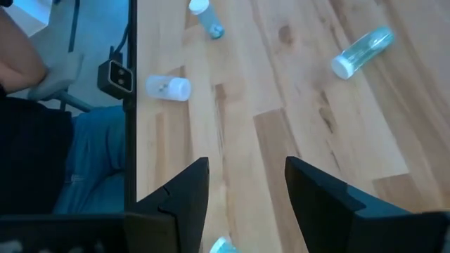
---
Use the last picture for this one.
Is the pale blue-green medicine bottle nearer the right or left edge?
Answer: right
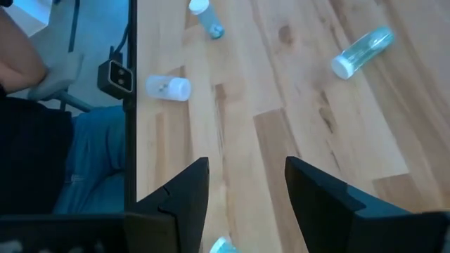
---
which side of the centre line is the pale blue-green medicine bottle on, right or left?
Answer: right
